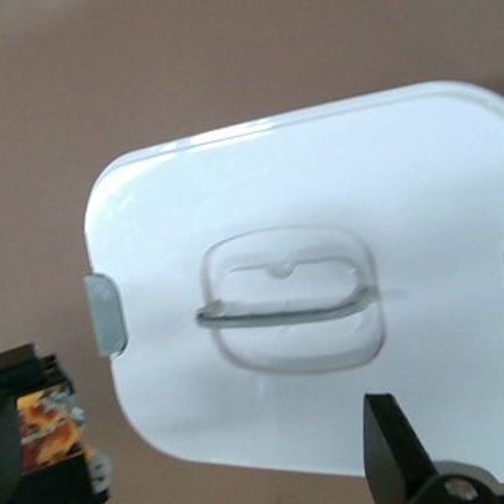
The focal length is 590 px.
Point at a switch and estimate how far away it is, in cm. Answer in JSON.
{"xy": [53, 421], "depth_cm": 24.3}
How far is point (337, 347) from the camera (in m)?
0.375
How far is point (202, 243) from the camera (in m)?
0.414
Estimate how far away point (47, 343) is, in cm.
71.7
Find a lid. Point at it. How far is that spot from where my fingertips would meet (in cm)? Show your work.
Where the fingertips would meet: pixel (191, 406), depth ≈ 16.4 cm
Lid: pixel (347, 192), depth ≈ 35.9 cm
Forward = object depth - fingertip depth = 35.9 - 16.4 = 19.5 cm
Right of the fingertips ≈ 8.3 cm
Down from the fingertips ≈ -6.1 cm
Straight-line distance = sqrt(forward^2 + right^2 + down^2) = sqrt(19.5^2 + 8.3^2 + (-6.1)^2) = 22.1 cm
